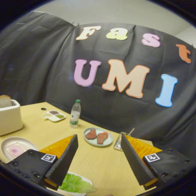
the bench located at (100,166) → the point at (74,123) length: 0.385 metres.
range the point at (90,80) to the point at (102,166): 0.747 metres.
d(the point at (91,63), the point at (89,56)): 0.099 metres.
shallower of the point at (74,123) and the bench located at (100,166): The bench located at (100,166).
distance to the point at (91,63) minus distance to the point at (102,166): 0.474 metres.
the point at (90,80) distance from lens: 0.801 metres.
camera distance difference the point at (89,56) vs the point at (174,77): 0.252 metres.
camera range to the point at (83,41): 0.793 metres.
